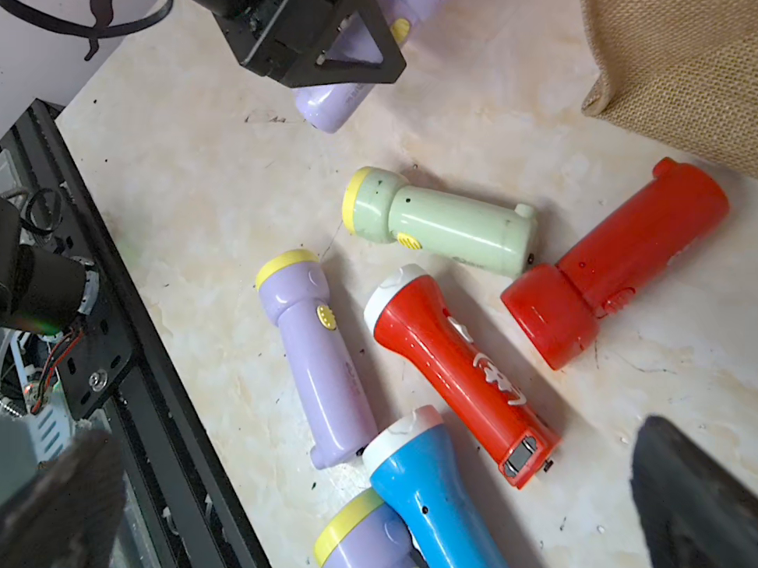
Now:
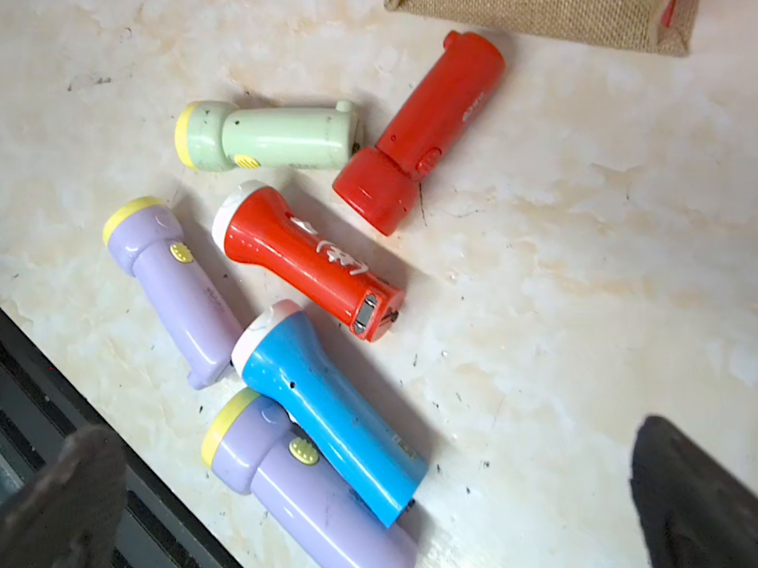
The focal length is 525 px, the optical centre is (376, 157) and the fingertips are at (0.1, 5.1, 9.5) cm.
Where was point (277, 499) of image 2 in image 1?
out of view
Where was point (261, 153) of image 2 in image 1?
[426, 237]
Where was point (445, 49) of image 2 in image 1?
[656, 176]
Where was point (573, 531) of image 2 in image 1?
out of view
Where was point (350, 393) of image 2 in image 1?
[484, 539]
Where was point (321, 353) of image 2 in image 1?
[458, 480]
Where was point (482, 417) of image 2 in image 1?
out of view
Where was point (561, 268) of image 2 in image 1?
out of view
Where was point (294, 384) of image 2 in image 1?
[426, 510]
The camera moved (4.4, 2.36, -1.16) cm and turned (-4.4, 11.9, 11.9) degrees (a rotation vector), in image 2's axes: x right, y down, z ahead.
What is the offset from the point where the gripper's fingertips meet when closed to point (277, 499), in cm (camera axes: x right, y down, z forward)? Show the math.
Match in image 1: out of view, so can't triangulate
Estimated depth ≈ 27.0 cm
Right of the camera ≈ -5.1 cm
Down from the camera ≈ 16.5 cm
Offset = (right, down, depth) - fingertips = (-5.1, 16.5, 27.0) - (0.1, 5.1, 9.5) = (-5.2, 11.4, 17.5) cm
Is that point where the fingertips would close? no
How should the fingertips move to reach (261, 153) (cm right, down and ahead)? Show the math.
Match in image 1: (426, 237)
Lens distortion: small
With the camera's turn undone = (426, 237) rotated by (4.4, -11.9, -11.9) degrees = (328, 196)
Shift in x = 328 - 261 = 67 px
Pixels from centre = 328 - 376 = -48 px
Depth = (focal length · move right - pixels from centre · move ahead) / shift = (525 · 4.4 - (-48) · (-1.16)) / 67 = (2310 - 55.68) / 67 = 2254.32 / 67 = 33.6 cm
Right of the camera = (x - centre x) · depth / focal length = (261 - 376) · 33.6 / 525 = -7.4 cm
Down from the camera = (y - centre y) · depth / focal length = (153 - 157) · 33.6 / 525 = -0.3 cm
Offset = (right, down, depth) - fingertips = (-7.4, -0.3, 33.6) - (0.1, 5.1, 9.5) = (-7.5, -5.4, 24.1) cm
Is that point where the fingertips would close? no
